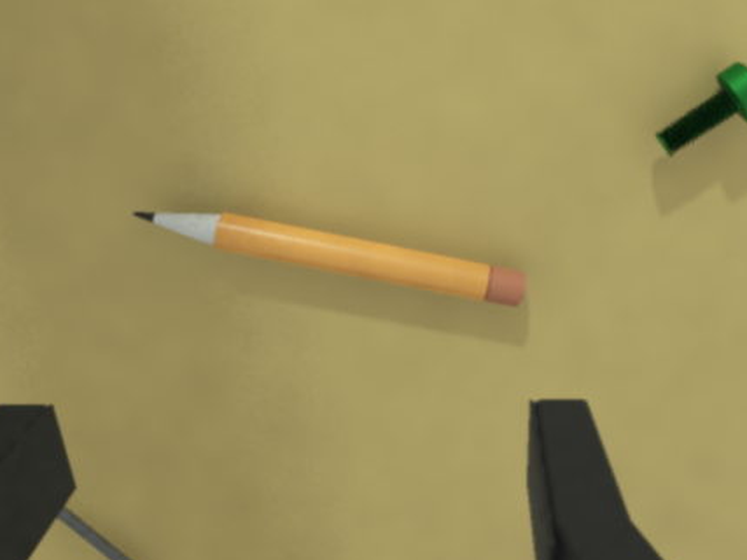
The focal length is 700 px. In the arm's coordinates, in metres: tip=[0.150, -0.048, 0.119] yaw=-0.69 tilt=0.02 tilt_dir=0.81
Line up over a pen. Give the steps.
Pen: pixel (347, 256)
Going straight down, the gripper lands at: (356, 259)
Error right in the picture ≈ -0.002 m
Error up in the picture ≈ 0.001 m
Picture right, in the arm's axes = (cos(yaw), sin(yaw)) = (cos(-0.69), sin(-0.69)) = (0.771, -0.637)
Picture up, in the arm's axes = (-sin(yaw), cos(yaw)) = (0.637, 0.771)
Move = error right * picture right + error up * picture up = -0.002 * (0.771, -0.637) + 0.001 * (0.637, 0.771) = (-0.001, 0.002) m
Target = tip + move = (0.150, -0.048) + (-0.001, 0.002) = (0.149, -0.046) m
Distance to move = sqrt((-0.001)^2 + 0.002^2) = 0.002 m
Lined up already (within 0.02 m)? 0.002 < 0.02, so yes
